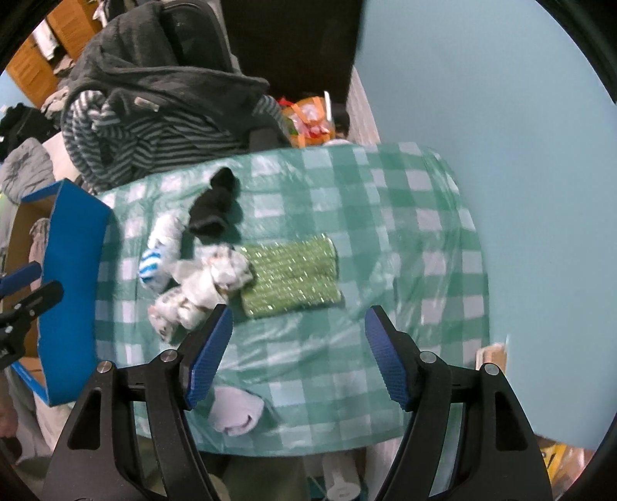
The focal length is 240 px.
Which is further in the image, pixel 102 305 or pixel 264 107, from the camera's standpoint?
pixel 264 107

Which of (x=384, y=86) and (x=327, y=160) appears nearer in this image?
(x=327, y=160)

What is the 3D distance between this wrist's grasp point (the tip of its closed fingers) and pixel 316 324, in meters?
0.128

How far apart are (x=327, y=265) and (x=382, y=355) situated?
0.546 feet

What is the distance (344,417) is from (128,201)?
42.0 cm

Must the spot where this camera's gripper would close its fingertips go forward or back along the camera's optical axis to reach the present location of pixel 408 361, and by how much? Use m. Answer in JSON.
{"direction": "back", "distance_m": 0.059}

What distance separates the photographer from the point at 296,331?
0.809 ft

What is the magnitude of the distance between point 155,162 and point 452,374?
0.625 meters

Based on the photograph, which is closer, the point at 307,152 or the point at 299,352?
the point at 299,352

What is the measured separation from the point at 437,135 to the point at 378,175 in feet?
0.619

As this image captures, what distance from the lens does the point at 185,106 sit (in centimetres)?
35.1

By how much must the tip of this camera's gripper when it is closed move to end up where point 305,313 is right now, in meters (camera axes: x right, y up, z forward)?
(0.007, -0.032, 0.122)

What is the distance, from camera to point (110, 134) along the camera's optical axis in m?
0.359

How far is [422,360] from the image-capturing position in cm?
6.9

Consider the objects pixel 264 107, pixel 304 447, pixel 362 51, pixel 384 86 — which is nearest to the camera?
pixel 304 447

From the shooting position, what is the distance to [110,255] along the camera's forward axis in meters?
0.276

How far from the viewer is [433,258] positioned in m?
0.260

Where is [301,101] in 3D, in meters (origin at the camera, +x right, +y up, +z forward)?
(0.010, 0.552, 0.766)

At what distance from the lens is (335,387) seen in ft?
0.744

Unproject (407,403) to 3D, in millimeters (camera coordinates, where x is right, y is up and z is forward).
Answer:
(34, -48, 58)

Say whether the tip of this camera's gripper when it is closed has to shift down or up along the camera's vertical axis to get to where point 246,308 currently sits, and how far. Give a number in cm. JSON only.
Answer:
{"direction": "down", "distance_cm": 2.7}

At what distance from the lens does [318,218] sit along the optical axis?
11.02 inches

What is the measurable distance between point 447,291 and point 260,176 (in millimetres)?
279

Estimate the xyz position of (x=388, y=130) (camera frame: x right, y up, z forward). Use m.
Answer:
(0.252, 0.336, 0.578)

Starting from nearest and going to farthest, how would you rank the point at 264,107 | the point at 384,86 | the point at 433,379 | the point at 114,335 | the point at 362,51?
the point at 433,379 → the point at 114,335 → the point at 264,107 → the point at 384,86 → the point at 362,51

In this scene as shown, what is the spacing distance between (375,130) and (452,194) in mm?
501

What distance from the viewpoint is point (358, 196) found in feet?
0.934
